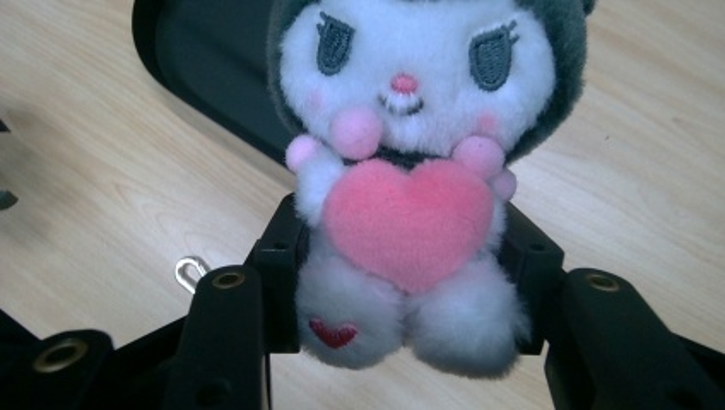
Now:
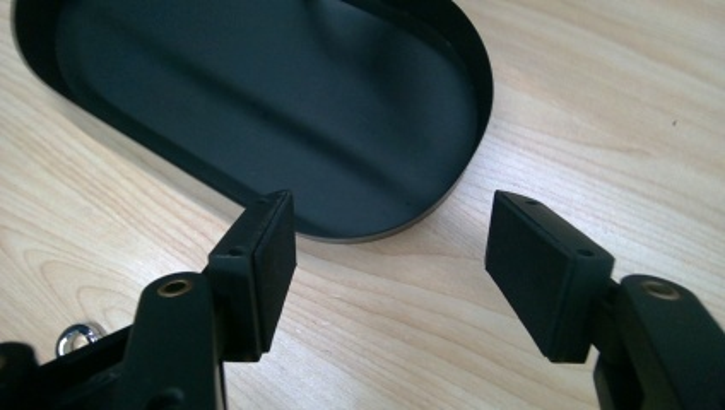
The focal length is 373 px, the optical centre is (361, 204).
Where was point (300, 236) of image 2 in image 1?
hidden
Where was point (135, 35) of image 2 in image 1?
[217, 44]
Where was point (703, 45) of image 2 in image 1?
[634, 81]
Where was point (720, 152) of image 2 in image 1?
[633, 160]
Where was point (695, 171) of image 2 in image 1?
[615, 172]
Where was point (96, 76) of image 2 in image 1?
[188, 75]
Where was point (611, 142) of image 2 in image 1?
[562, 149]
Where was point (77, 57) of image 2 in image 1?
[172, 59]
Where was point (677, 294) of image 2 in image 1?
on the gripper
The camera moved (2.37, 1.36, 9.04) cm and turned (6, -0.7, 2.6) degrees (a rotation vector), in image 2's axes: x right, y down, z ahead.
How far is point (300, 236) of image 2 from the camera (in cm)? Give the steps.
In image 1: hidden, so can't triangulate
Depth by eye ~ 20.8 cm
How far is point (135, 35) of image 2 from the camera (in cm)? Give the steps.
In image 1: (217, 44)
Lens distortion: small
Corrected for the turn = (217, 44) rotated by (-6, 0.7, -2.6) degrees = (221, 95)
Shift in x = 221 - 135 = 86 px
Pixels from centre = 221 - 361 = -140 px
Depth = (focal length * move right - pixels from centre * move ahead) / shift = (373 * 2.37 - (-140) * 9.04) / 86 = (884.01 - (-1265.6)) / 86 = 2149.61 / 86 = 25.0 cm
